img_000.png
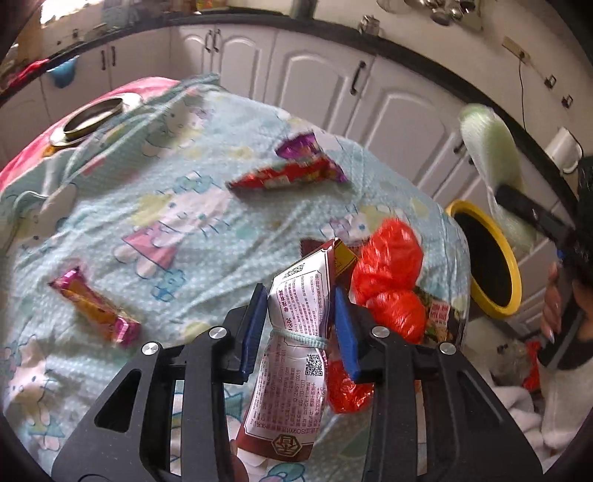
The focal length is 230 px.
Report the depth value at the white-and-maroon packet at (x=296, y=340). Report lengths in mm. 104
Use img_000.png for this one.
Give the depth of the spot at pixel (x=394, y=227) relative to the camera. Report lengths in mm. 149
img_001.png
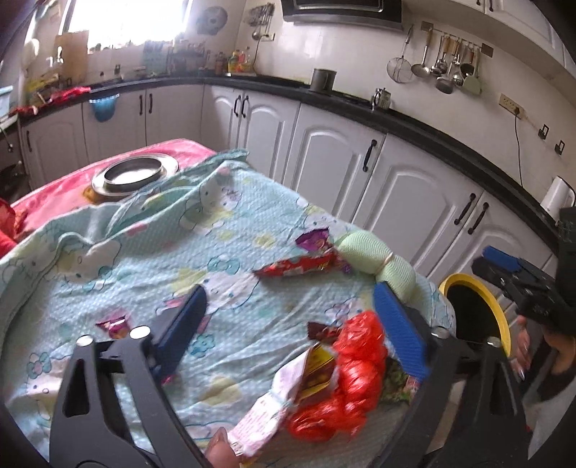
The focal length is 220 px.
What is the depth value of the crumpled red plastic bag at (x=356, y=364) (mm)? 152
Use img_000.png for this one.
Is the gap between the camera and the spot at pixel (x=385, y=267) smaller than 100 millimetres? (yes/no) no
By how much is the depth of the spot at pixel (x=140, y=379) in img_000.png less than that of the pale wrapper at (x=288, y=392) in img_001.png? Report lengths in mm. 80
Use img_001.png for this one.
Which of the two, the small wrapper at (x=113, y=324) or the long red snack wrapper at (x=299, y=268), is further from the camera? long red snack wrapper
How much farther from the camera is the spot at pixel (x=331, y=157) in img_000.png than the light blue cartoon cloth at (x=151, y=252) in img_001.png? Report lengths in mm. 44
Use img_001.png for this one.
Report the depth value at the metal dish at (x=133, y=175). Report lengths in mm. 378
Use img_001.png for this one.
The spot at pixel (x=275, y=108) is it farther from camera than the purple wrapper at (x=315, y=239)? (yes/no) yes
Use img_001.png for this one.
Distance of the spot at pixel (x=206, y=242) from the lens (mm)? 286
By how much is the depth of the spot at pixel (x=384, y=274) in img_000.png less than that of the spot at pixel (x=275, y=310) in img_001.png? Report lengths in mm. 100
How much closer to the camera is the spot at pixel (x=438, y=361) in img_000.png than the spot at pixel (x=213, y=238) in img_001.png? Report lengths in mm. 234
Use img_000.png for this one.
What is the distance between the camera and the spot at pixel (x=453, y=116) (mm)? 501
